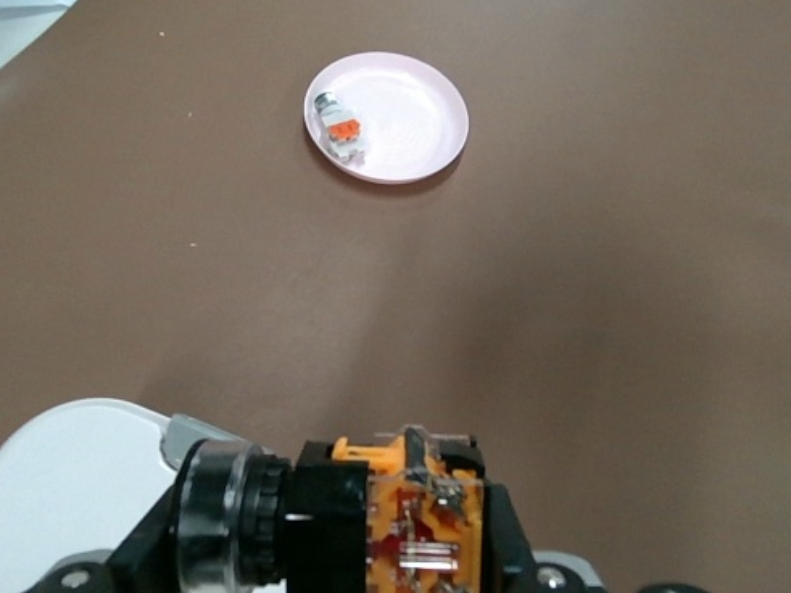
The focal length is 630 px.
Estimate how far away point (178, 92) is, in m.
0.694
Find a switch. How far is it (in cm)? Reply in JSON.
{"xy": [424, 547], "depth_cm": 12.1}
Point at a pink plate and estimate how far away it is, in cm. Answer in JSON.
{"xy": [419, 144], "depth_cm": 69.2}
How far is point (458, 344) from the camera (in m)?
0.596
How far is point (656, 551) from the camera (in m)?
0.529
